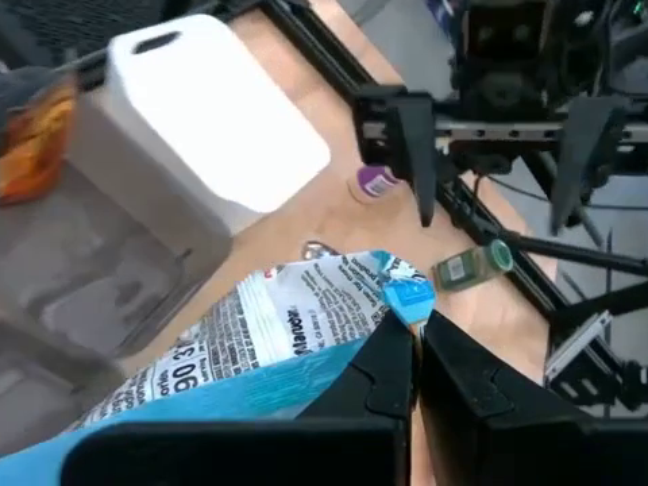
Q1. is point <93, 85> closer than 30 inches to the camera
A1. yes

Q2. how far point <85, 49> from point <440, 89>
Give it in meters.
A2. 2.322 meters

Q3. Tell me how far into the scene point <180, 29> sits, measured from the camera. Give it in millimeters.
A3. 440 millimeters

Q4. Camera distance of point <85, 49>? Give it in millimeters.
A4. 766 millimeters

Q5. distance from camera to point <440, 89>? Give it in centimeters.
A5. 269.1 centimeters

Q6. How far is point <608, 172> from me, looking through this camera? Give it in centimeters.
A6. 23.7 centimeters

